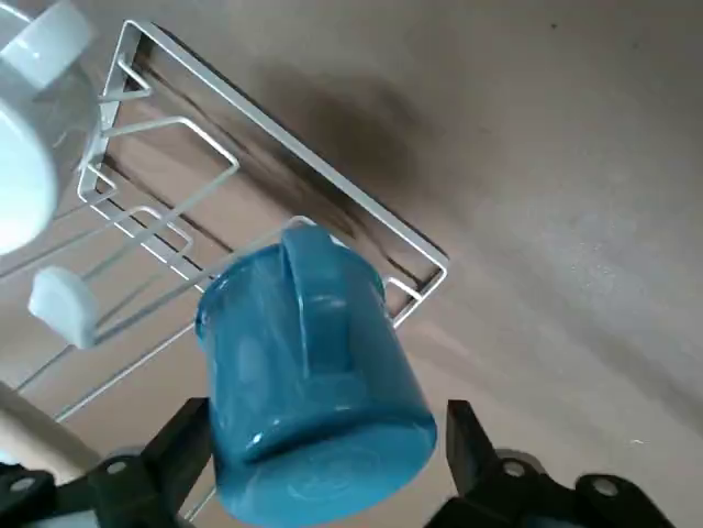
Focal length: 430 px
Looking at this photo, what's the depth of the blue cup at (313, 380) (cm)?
11.2 cm
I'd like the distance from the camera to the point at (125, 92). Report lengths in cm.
26.6 cm
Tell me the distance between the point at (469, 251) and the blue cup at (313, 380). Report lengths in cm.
16.2 cm
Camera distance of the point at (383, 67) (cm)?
21.8 cm
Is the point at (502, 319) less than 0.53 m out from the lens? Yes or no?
Yes
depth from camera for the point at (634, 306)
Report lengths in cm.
23.3 cm
